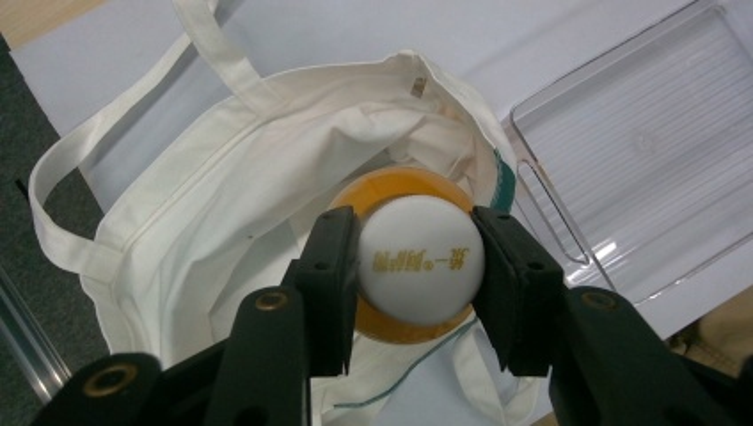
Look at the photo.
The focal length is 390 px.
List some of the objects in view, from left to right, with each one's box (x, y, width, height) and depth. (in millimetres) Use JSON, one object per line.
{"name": "white tote bag", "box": [30, 0, 505, 424], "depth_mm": 239}
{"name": "clear plastic tray", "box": [504, 0, 249, 304], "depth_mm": 335}

